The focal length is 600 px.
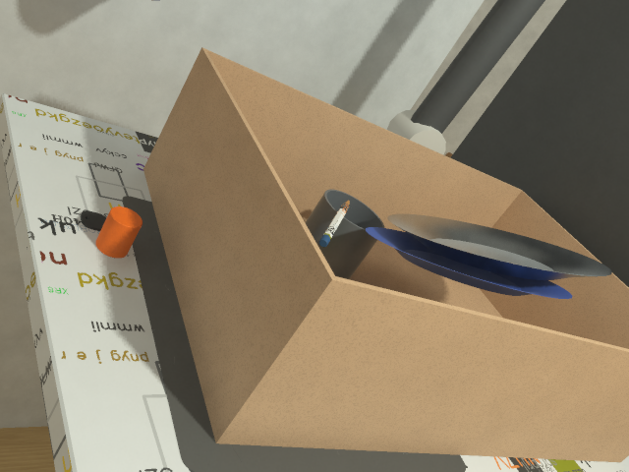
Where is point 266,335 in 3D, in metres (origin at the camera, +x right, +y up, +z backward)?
(-0.035, -0.072, -0.434)

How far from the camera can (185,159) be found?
0.638 meters

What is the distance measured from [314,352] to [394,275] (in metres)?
0.473

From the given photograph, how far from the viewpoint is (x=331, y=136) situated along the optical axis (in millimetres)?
808

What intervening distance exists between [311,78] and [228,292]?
0.718 m

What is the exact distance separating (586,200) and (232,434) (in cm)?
73.3

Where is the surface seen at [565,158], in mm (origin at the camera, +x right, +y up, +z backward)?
(409, 126, -998)

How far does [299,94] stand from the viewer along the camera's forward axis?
75.2cm

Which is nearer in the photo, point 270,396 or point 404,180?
point 270,396

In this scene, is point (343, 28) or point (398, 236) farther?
point (343, 28)

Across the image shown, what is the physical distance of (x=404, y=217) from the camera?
791 millimetres

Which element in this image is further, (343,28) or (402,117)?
(343,28)

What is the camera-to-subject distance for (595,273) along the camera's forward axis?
673mm

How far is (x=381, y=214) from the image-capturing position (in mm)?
932

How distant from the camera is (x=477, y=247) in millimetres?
776

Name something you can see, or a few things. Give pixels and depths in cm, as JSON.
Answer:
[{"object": "pencil", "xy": [334, 224], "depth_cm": 66.2}, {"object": "plate", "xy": [428, 255], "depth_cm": 71.3}, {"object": "key", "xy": [92, 220], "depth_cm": 59.4}, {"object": "cylinder", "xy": [119, 232], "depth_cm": 55.6}]

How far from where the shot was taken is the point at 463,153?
1151 millimetres

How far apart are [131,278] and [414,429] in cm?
29.6
